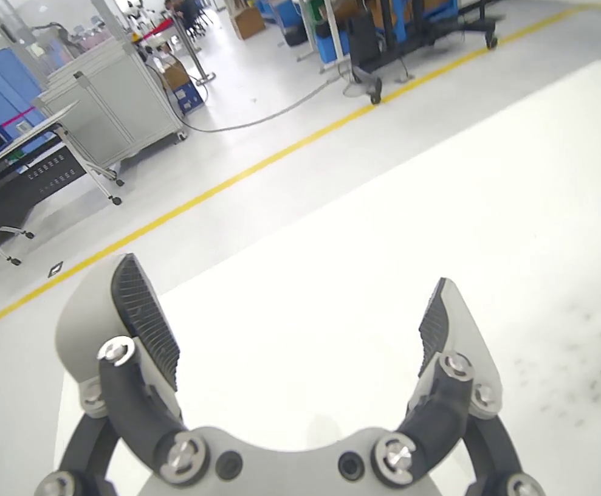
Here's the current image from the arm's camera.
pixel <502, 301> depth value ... 26.9 cm
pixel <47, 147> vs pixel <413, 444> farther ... Pixel <47, 147>
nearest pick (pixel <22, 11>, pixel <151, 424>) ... Pixel <151, 424>
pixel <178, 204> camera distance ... 201.5 cm
